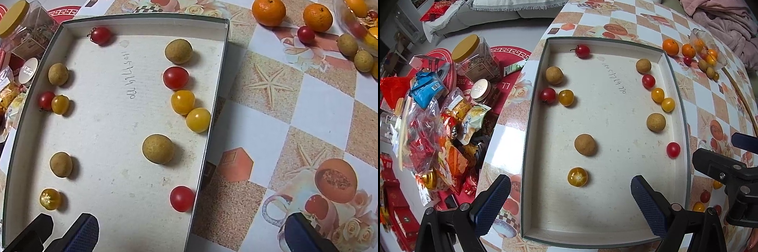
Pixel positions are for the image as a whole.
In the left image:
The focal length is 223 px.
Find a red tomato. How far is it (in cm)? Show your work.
Position in the image: (181, 199)
Endpoints: (169, 196), (194, 202)
Size in the image = √((194 - 169)² + (202 - 196)²) = 26 px
Real size ≈ 2.1 cm
Depth = focal length × real size / size in the image = 223 × 2.1 / 26 = 18.0 cm
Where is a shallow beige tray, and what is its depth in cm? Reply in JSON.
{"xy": [216, 93], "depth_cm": 17.7}
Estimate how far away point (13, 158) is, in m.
0.193
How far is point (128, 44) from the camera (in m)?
0.229
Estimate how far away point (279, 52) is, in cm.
21.0
